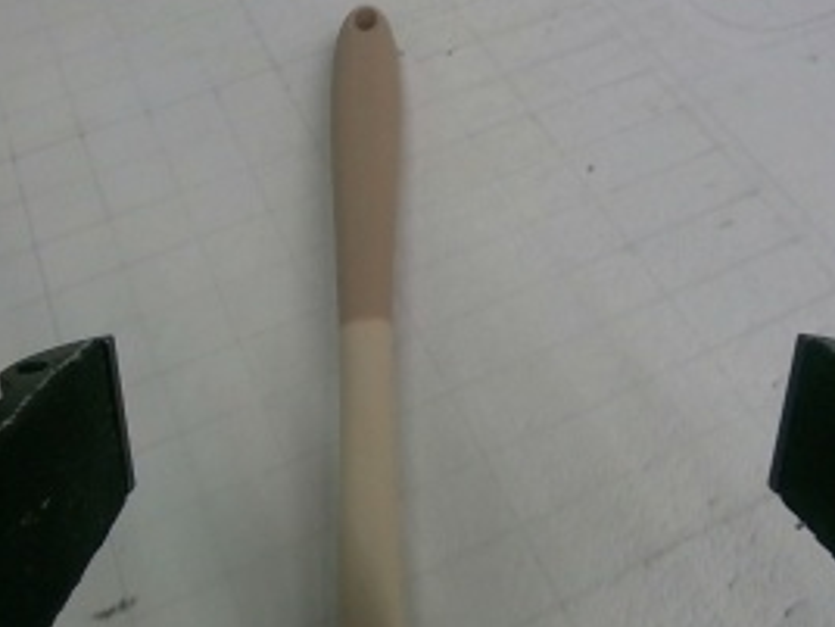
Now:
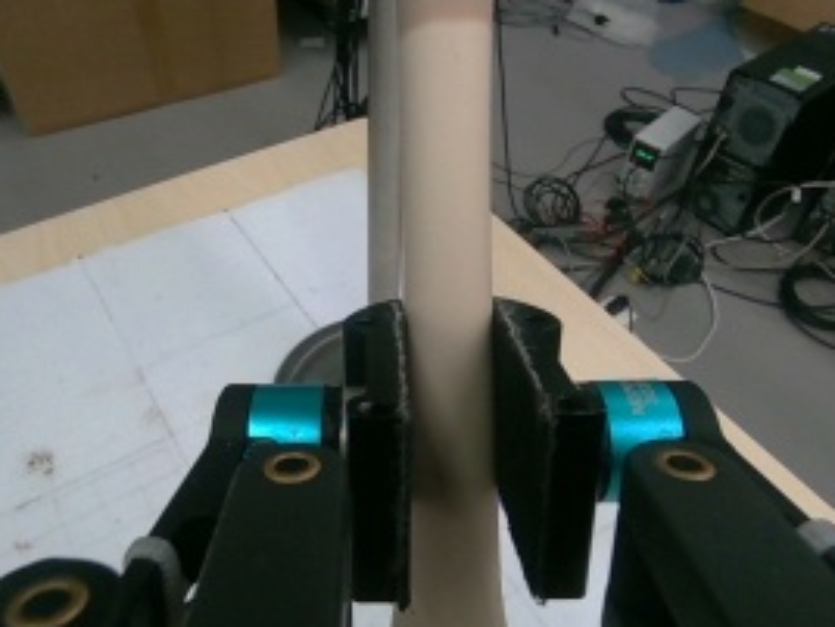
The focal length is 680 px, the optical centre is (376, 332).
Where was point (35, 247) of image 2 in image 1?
out of view
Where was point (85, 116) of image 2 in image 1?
out of view
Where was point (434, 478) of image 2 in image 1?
moved
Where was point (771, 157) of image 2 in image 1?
out of view
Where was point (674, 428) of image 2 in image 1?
on the gripper
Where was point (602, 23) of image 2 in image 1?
out of view
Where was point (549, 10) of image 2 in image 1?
out of view
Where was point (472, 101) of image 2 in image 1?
moved
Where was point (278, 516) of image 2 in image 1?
on the gripper
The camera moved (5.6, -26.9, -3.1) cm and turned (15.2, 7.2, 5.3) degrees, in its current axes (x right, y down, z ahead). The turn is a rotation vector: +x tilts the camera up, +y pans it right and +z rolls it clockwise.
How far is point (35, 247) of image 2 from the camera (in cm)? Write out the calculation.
In image 1: out of view, so can't triangulate
Estimated depth ≈ 58.0 cm
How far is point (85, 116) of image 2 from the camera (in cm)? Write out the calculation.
In image 1: out of view, so can't triangulate
Estimated depth ≈ 181.2 cm
